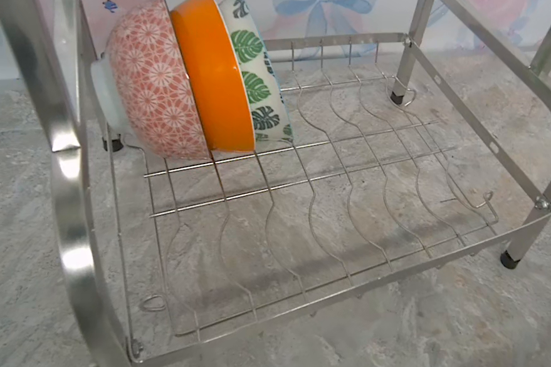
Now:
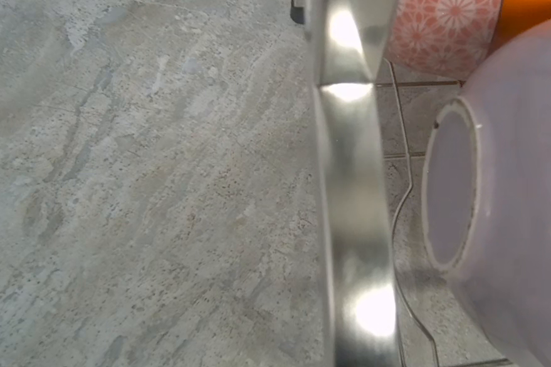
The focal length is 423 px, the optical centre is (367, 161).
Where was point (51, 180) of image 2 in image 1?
out of view
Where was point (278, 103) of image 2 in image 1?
[92, 200]
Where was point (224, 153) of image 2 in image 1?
[47, 240]
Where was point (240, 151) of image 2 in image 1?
hidden
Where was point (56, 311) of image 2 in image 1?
out of view
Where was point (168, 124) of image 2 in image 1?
out of view
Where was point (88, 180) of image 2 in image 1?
out of view
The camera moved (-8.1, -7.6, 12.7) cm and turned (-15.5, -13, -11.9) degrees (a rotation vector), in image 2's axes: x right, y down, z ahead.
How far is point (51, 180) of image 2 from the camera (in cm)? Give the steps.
Match in image 1: out of view, so can't triangulate
Estimated depth ~ 21.4 cm
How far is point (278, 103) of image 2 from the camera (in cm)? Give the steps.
Match in image 1: (92, 200)
Lens distortion: small
Without the rotation = (92, 200) rotated by (15.5, 13, 11.9) degrees = (217, 43)
Parallax in x = 217 - 278 = -61 px
Pixels from centre = 217 - 367 = -150 px
Depth = (focal length * move right - pixels from centre * move ahead) / parallax = (423 * (-8.1) - (-150) * 12.7) / (-61) = (-3426.3 - (-1905)) / (-61) = -1521.3 / (-61) = 24.9 cm
